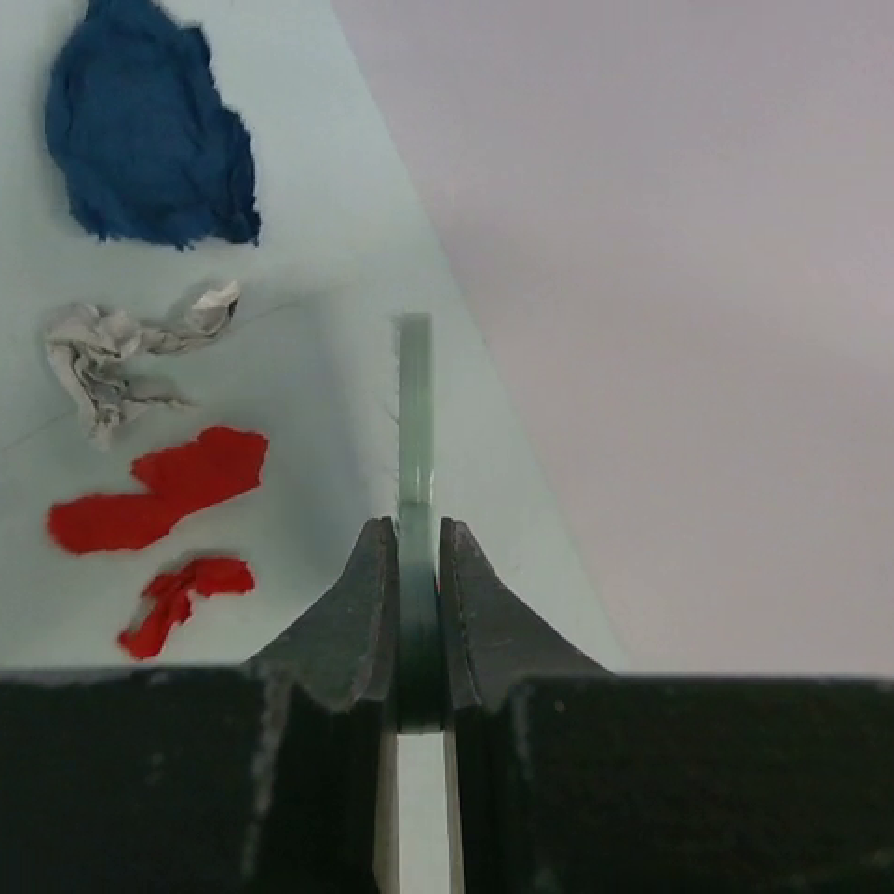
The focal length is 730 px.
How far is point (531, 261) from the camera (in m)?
0.406
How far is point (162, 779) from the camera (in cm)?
3.2
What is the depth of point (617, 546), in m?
0.453
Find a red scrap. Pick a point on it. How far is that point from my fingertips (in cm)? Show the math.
Where the fingertips would meet: pixel (421, 534), depth ≈ 14.9 cm
Red scrap: pixel (209, 470), depth ≈ 26.8 cm
Forward = object depth - fingertip depth = 26.8 - 14.9 = 11.9 cm
Right of the fingertips ≈ -7.9 cm
Down from the fingertips ≈ -1.0 cm
Total distance = sqrt(forward^2 + right^2 + down^2) = sqrt(11.9^2 + (-7.9)^2 + (-1.0)^2) = 14.3 cm
